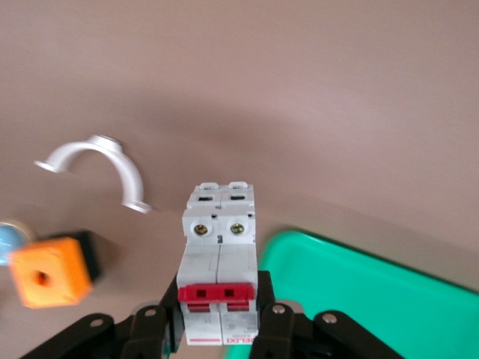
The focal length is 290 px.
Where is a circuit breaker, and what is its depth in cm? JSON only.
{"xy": [220, 284], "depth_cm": 12.6}
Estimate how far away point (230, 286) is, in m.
0.12
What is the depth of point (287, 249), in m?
0.38
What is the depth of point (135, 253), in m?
0.41
